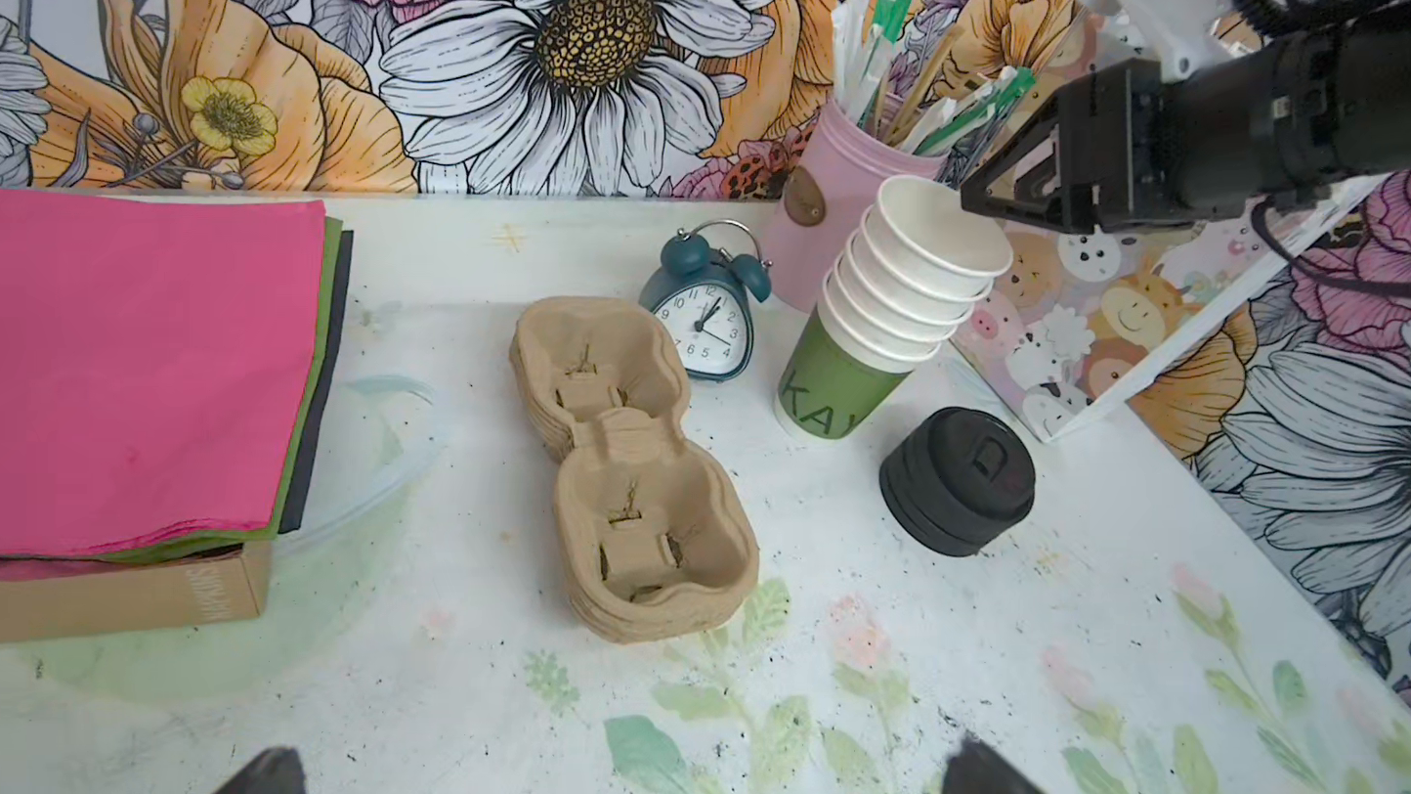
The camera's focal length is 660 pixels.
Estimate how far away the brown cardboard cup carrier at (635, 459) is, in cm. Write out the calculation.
True size ≈ 21.1 cm
Endpoints: (596, 299), (678, 635)
Apparent size = sqrt((678 - 596)^2 + (635 - 299)^2) = 346 px
Depth = focal length * true size / apparent size = 660 * 21.1 / 346 = 40.2 cm
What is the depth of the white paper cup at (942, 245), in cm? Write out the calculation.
True size ≈ 8.2 cm
Endpoints: (878, 197), (993, 283)
Apparent size = sqrt((993 - 878)^2 + (283 - 197)^2) = 144 px
Depth = focal length * true size / apparent size = 660 * 8.2 / 144 = 37.6 cm
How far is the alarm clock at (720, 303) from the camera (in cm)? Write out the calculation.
True size ≈ 9.8 cm
Endpoints: (674, 236), (753, 351)
Apparent size = sqrt((753 - 674)^2 + (351 - 236)^2) = 140 px
Depth = focal length * true size / apparent size = 660 * 9.8 / 140 = 46.2 cm
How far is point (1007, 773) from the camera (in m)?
0.09
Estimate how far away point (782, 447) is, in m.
0.50
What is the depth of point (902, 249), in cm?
38.8
